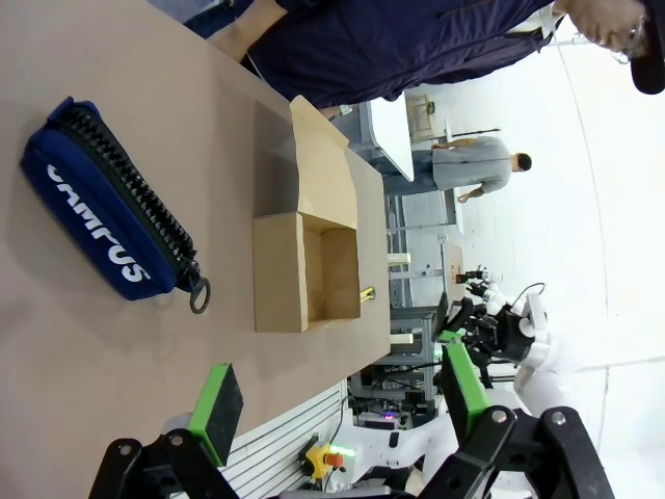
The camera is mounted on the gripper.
Q: Which is nearer to the camera, would you say: pixel (558, 291) or pixel (117, 320)? Answer in JSON.
A: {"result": "pixel (117, 320)"}
Q: Between pixel (383, 426) and pixel (556, 175), which is further from where the shot was taken? Answer in JSON.
A: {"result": "pixel (556, 175)"}
Q: does pixel (653, 194) sit closer to the lens than pixel (372, 46) does
Answer in JSON.
A: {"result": false}
Q: Tell me the distance between the camera and pixel (269, 294). Report lengths in feet. Answer in JSON.
A: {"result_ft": 1.9}
Q: what's the real distance pixel (556, 175) to pixel (269, 294)
Report lengths in feet. Answer in JSON.
A: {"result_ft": 13.5}
Q: Find the real distance, not the image one, between pixel (653, 194) and pixel (117, 320). Report lengths in feet. Answer in JSON.
A: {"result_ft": 15.6}
Q: Judging from the image, how far is pixel (383, 426) from pixel (372, 46), in feet? Answer in JSON.
A: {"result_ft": 8.8}
